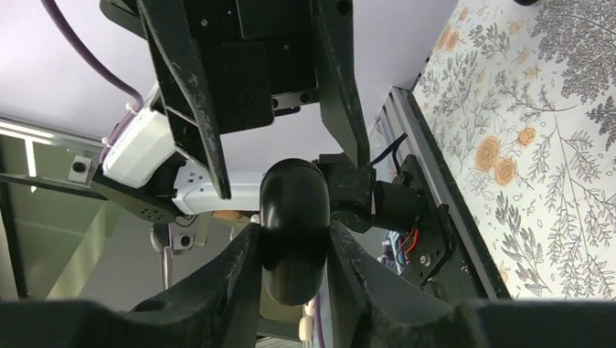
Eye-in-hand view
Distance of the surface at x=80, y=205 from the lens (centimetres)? 301.6
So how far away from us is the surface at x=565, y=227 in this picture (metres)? 0.314
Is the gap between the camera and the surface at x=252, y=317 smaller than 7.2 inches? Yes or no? yes
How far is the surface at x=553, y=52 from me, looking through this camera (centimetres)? 37.2
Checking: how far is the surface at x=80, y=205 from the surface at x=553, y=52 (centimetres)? 333.6
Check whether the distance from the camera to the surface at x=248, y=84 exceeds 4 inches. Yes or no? yes
